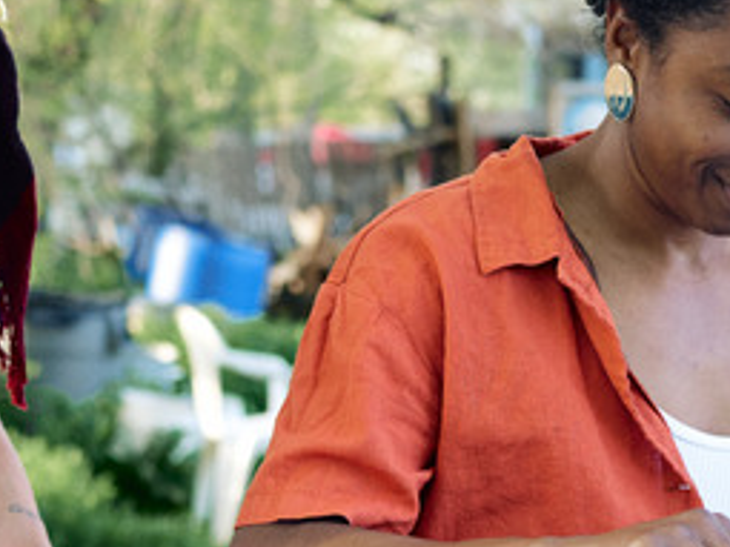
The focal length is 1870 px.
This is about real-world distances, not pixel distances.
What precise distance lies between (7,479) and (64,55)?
8.78 meters

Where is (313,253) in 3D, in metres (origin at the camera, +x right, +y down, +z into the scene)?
(-0.33, -0.12, 11.80)

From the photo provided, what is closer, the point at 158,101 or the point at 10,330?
the point at 10,330

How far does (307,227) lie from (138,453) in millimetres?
6366

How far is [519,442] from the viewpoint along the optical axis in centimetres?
167

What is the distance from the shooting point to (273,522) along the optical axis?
1.59 metres

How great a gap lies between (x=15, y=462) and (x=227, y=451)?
5.54m

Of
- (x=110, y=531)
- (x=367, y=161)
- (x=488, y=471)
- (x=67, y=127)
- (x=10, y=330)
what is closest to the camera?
(x=488, y=471)

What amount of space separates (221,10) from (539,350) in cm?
1048

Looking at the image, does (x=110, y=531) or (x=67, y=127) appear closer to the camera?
(x=110, y=531)

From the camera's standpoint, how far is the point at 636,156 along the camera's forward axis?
5.92ft

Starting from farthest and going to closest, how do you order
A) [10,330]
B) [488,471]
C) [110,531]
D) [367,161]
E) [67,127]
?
[367,161] → [67,127] → [110,531] → [10,330] → [488,471]

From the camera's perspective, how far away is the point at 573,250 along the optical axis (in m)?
1.74

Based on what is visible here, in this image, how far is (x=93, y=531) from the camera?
6755 millimetres

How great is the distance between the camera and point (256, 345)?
35.0ft

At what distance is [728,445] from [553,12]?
11083 mm

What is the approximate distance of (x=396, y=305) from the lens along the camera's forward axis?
1669mm

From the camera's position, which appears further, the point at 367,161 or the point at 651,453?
the point at 367,161

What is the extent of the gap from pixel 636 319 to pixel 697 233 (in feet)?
0.46

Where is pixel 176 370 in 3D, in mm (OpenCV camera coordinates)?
(-1079, 555, 10625)

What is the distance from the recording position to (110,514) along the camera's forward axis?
23.1ft

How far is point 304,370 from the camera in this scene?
1.67m

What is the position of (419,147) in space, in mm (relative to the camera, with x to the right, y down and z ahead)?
(284, -664, 9983)
